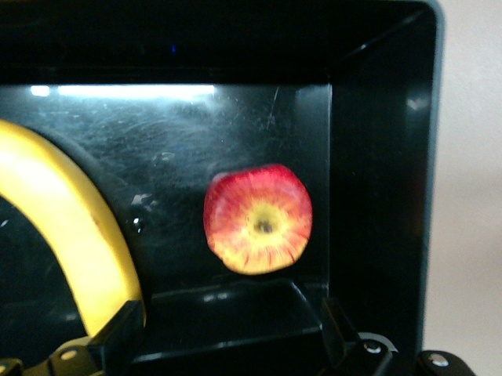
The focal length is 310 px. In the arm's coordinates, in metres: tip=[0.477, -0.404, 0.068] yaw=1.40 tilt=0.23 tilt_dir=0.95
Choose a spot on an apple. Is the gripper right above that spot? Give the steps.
Apple: at (257, 219)
Going straight down, the gripper lands at: (220, 254)
Gap right in the image ≈ 0.018 m
Gap up in the image ≈ 0.043 m
Image right, in the arm's axes = (cos(yaw), sin(yaw)) = (cos(1.40), sin(1.40)) = (0.170, 0.985)
Image up, in the arm's axes = (-sin(yaw), cos(yaw)) = (-0.985, 0.170)
Move = gap right · image right + gap up · image up = 0.018 · (0.170, 0.985) + 0.043 · (-0.985, 0.170) = (-0.039, 0.025) m
Goal = tip + move = (0.477, -0.404) + (-0.039, 0.025) = (0.438, -0.379) m
Length of the move = √((-0.039)² + 0.025²) = 0.046 m
Lined up (within 0.02 m)? 0.046 ≥ 0.02, so no
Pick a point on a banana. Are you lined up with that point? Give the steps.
Banana: at (70, 227)
Going straight down, the gripper lands at: (220, 254)
Gap right in the image ≈ -0.090 m
Gap up in the image ≈ 0.040 m
Image right, in the arm's axes = (cos(yaw), sin(yaw)) = (cos(1.40), sin(1.40)) = (0.170, 0.985)
Image up, in the arm's axes = (-sin(yaw), cos(yaw)) = (-0.985, 0.170)
Move = gap right · image right + gap up · image up = -0.090 · (0.170, 0.985) + 0.040 · (-0.985, 0.170) = (-0.055, -0.082) m
Goal = tip + move = (0.477, -0.404) + (-0.055, -0.082) = (0.422, -0.486) m
Length of the move = √((-0.055)² + (-0.082)²) = 0.099 m
Lined up (within 0.02 m)? 0.099 ≥ 0.02, so no
